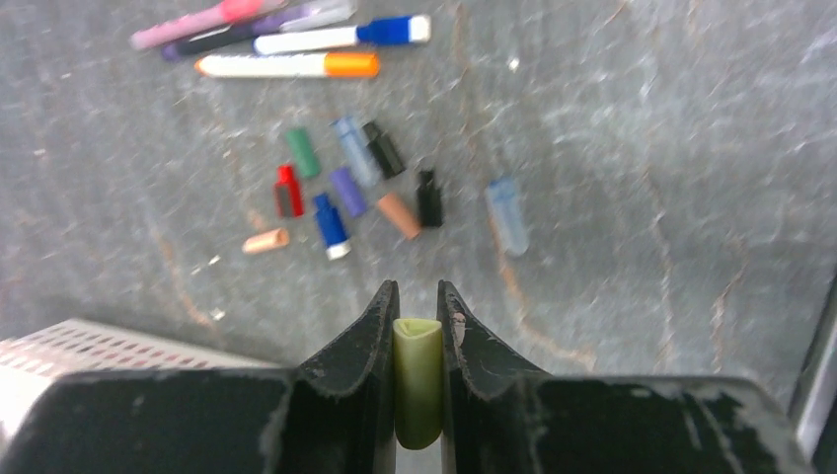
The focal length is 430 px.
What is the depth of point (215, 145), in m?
0.295
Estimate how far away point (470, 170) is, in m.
0.243
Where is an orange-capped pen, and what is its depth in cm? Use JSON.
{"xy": [321, 64], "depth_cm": 24.4}
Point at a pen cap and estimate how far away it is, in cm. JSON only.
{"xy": [382, 147], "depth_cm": 24.7}
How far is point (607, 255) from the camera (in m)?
0.233
